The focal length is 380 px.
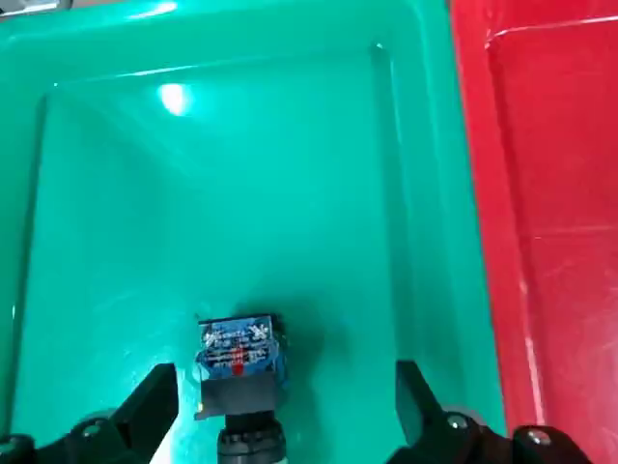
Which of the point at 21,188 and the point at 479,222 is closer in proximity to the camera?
the point at 479,222

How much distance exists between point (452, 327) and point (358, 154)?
0.10m

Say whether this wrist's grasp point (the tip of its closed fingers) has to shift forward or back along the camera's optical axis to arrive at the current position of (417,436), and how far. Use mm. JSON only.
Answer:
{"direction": "back", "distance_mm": 49}

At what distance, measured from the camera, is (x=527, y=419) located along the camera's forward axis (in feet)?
0.47

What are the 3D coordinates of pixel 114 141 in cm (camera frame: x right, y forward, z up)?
(-11.5, 21.8, 5.4)

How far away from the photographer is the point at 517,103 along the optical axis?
0.19 m

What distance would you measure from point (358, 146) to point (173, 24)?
0.12 metres

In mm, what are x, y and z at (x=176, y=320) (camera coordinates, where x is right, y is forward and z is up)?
(-70, 194, -45)

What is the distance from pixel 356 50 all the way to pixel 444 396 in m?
0.18

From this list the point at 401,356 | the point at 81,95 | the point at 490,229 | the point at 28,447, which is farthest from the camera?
the point at 81,95

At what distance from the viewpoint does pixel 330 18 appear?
0.20m

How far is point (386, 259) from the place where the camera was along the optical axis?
0.18m

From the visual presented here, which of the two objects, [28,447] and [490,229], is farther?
[490,229]

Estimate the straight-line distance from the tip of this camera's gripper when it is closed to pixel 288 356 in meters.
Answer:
0.03

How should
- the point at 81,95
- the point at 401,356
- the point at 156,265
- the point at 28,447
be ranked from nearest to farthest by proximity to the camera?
1. the point at 28,447
2. the point at 401,356
3. the point at 156,265
4. the point at 81,95

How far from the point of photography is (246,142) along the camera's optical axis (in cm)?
20.8

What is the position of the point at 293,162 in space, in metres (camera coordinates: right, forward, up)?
(-0.009, 0.202, 0.038)

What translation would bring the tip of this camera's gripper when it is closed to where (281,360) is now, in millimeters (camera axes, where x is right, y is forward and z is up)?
(-4, 11, -2)

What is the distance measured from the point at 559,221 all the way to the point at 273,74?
0.554ft

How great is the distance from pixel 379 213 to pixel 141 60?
0.16m

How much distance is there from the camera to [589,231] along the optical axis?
17.8 cm

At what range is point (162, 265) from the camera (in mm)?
200

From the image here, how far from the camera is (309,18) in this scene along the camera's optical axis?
0.643 feet

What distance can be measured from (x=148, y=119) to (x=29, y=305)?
0.406 feet

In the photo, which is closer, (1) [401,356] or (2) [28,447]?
(2) [28,447]

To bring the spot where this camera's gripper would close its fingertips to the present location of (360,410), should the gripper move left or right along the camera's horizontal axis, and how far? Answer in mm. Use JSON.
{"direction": "right", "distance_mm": 32}

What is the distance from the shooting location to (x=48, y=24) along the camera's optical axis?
20.4 cm
